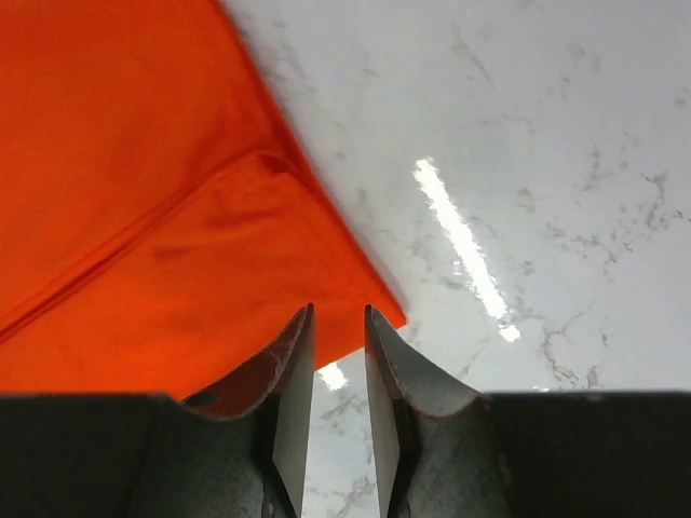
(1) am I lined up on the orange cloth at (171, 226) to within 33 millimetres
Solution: Nope
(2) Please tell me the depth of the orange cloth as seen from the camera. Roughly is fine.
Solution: Approx. 192 millimetres
